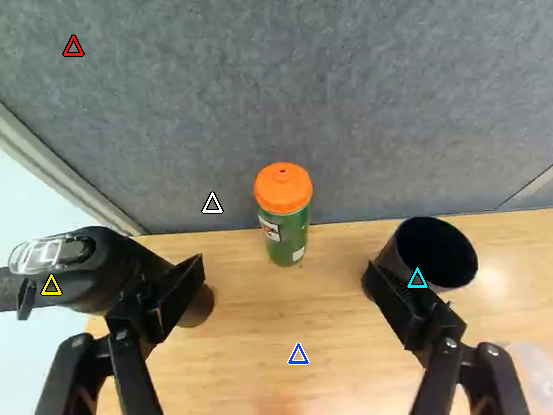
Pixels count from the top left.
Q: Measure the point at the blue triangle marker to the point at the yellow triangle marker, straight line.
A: 12.3 in
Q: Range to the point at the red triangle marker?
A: 7.2 in
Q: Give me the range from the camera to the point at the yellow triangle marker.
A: 5.8 in
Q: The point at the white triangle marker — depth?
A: 15.6 in
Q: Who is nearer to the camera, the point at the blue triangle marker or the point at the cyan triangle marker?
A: the point at the cyan triangle marker
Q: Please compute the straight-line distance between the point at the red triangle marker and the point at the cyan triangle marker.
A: 16.1 in
